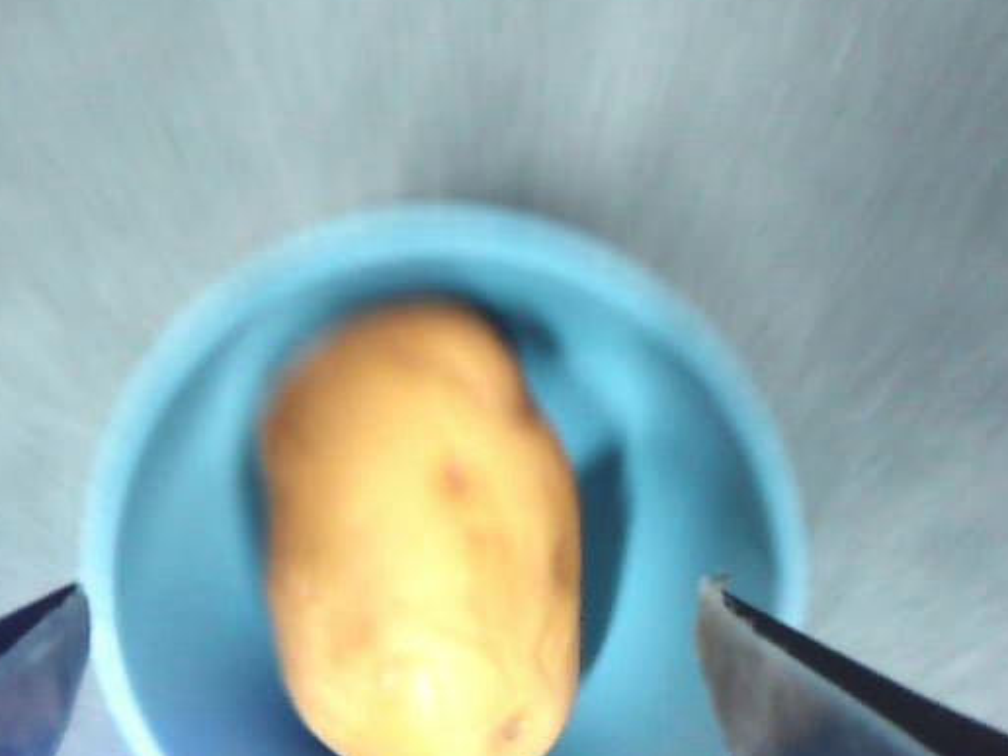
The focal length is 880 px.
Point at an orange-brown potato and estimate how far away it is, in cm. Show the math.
Position in the image: (424, 540)
Edge pixels: (269, 554), (579, 544)
Size in pixels = √((579 - 269)² + (554 - 544)²) = 310 px
True size ≈ 5.6 cm
Distance from the camera = focal length · true size / size in pixels = 880 · 5.6 / 310 = 15.9 cm
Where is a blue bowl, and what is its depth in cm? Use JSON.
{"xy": [168, 479], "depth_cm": 17.2}
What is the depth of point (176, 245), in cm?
20.6
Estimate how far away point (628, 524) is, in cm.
19.4
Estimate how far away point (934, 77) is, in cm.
19.1
